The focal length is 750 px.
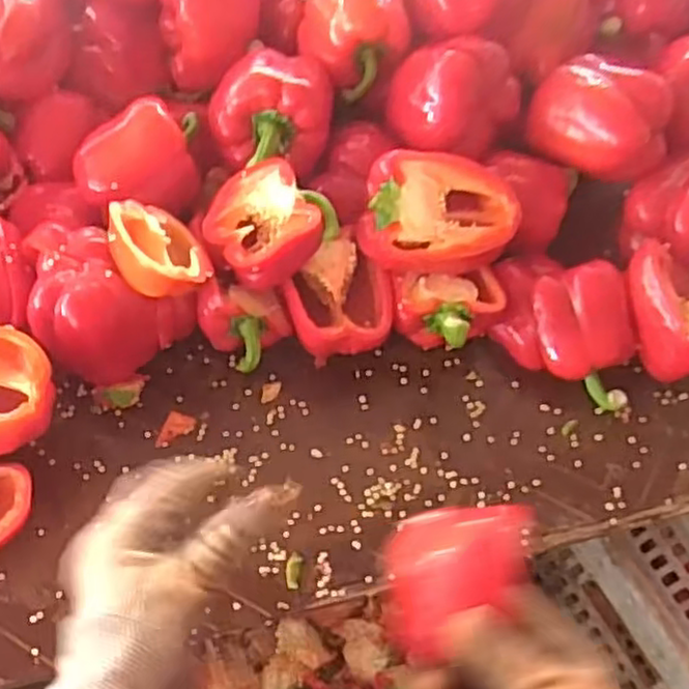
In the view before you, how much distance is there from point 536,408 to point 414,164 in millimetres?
200

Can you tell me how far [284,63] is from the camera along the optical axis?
1.921ft

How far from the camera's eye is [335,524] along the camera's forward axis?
516 mm

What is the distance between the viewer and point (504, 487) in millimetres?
542

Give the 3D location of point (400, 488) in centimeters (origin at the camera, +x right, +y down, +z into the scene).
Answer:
(3.9, 10.4, 53.5)

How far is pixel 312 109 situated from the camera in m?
0.577

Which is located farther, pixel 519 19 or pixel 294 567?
pixel 519 19

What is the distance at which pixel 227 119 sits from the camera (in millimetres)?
577

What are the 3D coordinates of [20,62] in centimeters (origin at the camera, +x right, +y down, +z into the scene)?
(-25.6, -22.1, 59.2)

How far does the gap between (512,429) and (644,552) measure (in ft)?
0.751

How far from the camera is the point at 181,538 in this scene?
338 millimetres

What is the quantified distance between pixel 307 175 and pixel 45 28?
0.805 feet

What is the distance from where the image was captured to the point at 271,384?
570mm

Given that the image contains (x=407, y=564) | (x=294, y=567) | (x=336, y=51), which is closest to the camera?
(x=407, y=564)

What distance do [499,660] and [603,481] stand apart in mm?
247

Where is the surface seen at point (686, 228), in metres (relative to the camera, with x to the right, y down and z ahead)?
(0.244, -0.081, 0.590)

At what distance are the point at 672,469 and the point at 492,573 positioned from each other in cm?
24.2

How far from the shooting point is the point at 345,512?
0.522m

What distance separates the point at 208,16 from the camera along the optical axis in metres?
0.617

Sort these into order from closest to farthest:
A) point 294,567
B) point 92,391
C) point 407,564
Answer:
point 407,564
point 294,567
point 92,391

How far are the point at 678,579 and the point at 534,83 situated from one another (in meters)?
0.428

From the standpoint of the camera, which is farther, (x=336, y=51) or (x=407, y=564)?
(x=336, y=51)

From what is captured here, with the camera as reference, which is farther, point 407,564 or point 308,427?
point 308,427
